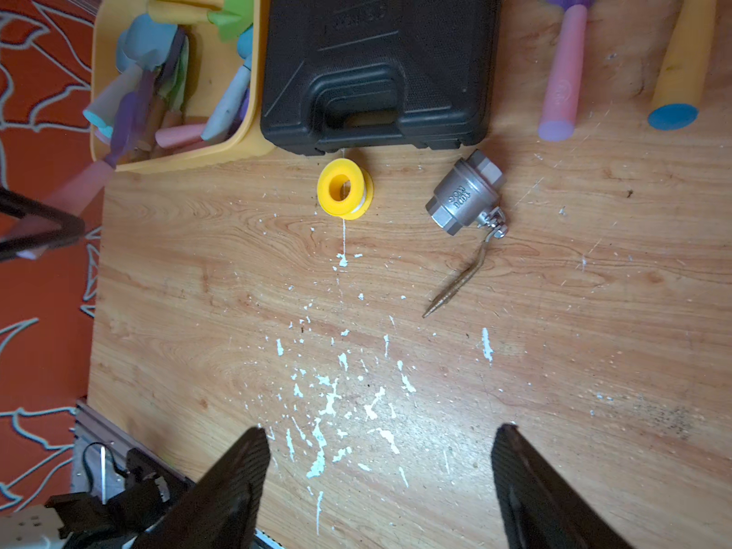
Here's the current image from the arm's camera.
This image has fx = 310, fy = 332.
Pick the farther one: the yellow tape spool at column 345, row 189 or the pink-handled shovel at column 562, row 86.
A. the pink-handled shovel B. the yellow tape spool
B.
Which sits in front relative to the camera, the surface at column 31, row 397 or the yellow-handled shovel at column 681, row 62?
A. the yellow-handled shovel at column 681, row 62 B. the surface at column 31, row 397
A.
How far back from the lens is the surface at column 331, row 129?
A. 15 cm B. 32 cm C. 7 cm D. 68 cm
B.
What's the camera's distance to the steel ball valve at column 467, row 197?
A. 6 cm B. 50 cm C. 12 cm D. 25 cm
D.
